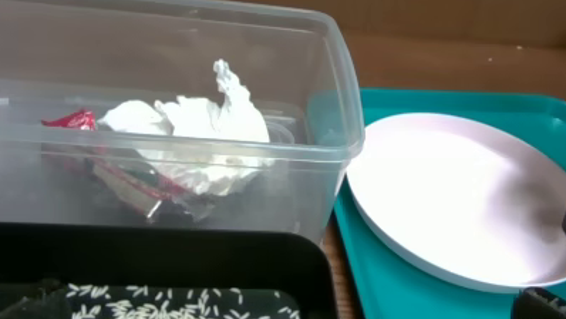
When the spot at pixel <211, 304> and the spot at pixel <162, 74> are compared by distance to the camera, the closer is the spot at pixel <211, 304>.
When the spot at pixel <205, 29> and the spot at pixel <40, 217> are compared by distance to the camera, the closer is the spot at pixel <40, 217>.
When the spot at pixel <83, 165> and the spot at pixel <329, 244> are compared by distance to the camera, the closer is the spot at pixel <83, 165>.
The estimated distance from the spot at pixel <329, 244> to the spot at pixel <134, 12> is 228 mm.
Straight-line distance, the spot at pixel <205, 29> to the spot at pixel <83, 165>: 172 mm.
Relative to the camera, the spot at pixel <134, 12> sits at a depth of 354 mm.
